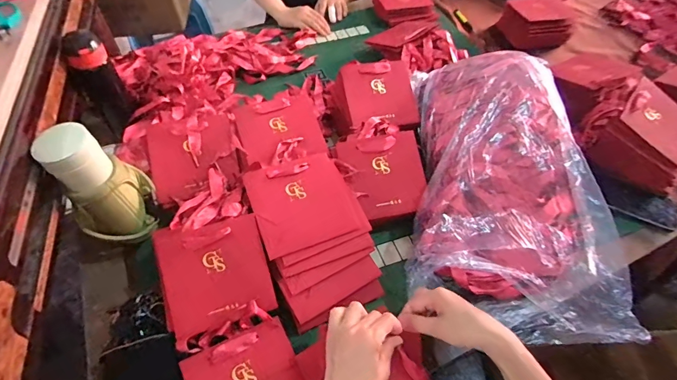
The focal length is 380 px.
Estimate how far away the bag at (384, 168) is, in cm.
65.8
